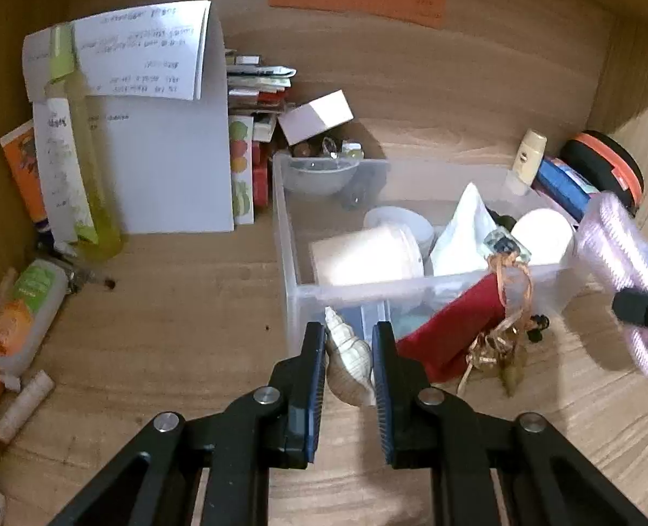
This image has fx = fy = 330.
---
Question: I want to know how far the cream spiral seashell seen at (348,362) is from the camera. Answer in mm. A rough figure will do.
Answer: 116 mm.

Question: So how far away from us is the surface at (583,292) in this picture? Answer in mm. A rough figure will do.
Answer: 280 mm.

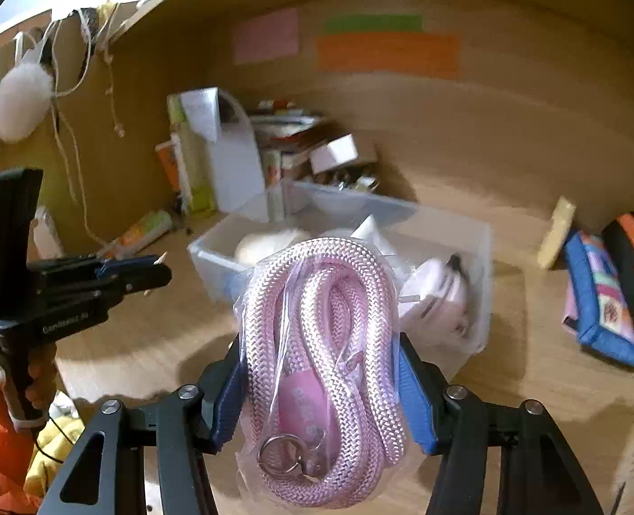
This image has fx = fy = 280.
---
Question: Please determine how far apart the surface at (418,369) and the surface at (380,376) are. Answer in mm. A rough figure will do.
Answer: 15 mm.

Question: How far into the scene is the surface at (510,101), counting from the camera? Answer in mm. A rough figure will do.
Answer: 243 mm.

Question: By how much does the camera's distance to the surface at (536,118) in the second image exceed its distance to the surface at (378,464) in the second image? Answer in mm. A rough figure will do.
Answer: 156 mm.

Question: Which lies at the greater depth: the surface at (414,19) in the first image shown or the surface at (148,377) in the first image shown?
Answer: The surface at (414,19) in the first image shown.

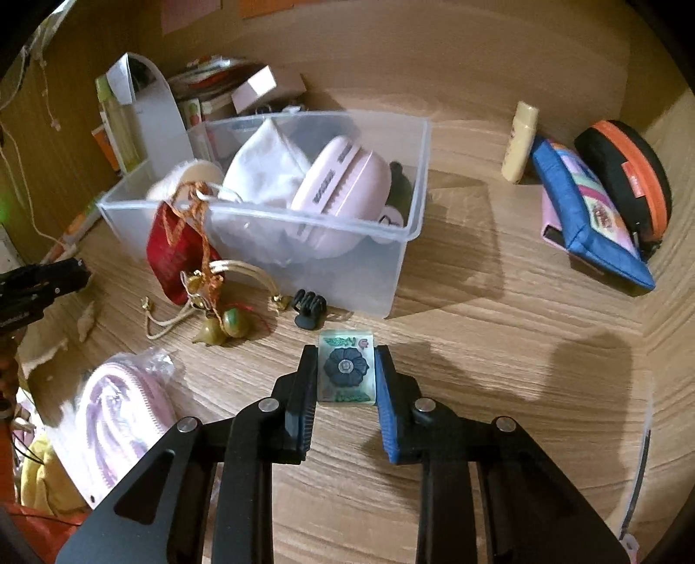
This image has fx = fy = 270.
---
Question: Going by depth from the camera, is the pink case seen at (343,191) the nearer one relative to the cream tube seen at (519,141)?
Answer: Yes.

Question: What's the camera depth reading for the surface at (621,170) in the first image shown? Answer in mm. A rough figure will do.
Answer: 303 mm.

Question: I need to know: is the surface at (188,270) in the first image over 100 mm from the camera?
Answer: Yes.

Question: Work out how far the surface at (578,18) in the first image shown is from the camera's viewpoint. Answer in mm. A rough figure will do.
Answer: 279 mm.

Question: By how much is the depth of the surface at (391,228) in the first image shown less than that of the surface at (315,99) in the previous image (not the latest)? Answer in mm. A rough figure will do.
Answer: 177 mm.

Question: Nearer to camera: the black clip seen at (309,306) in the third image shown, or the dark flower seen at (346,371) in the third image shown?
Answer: The dark flower.

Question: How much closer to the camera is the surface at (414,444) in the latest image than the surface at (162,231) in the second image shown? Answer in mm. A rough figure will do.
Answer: 347 mm.

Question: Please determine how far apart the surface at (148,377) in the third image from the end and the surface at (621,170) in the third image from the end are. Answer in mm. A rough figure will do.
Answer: 567 mm.

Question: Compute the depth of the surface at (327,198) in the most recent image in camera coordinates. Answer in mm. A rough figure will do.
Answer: 111 mm.

